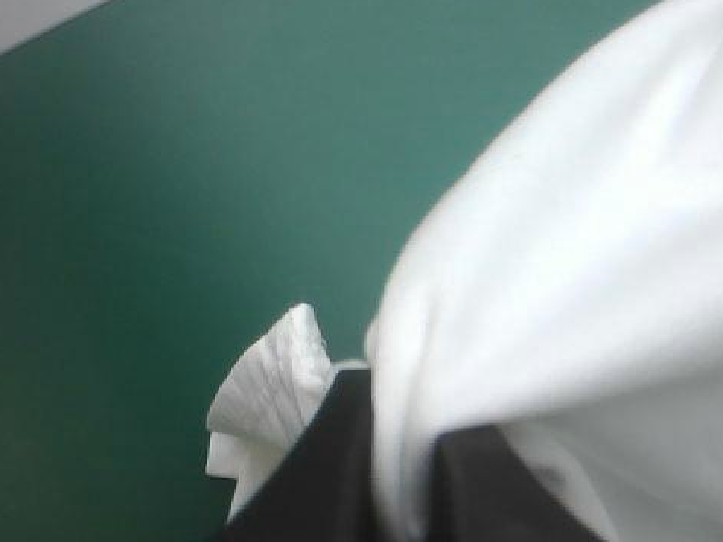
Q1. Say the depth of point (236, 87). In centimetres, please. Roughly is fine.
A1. 52

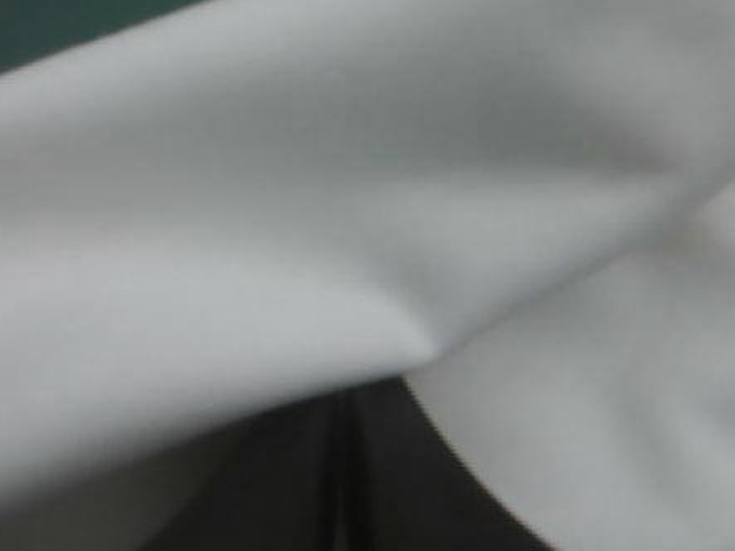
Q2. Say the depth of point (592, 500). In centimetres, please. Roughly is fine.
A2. 14

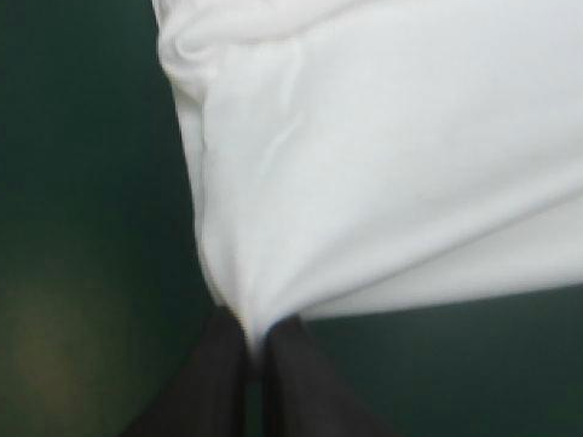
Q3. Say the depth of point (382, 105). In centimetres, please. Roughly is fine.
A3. 20

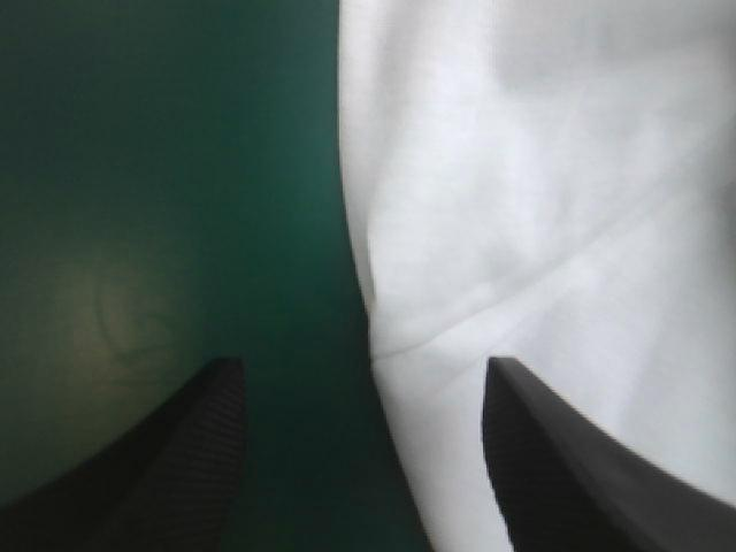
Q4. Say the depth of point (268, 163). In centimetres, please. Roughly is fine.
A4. 15

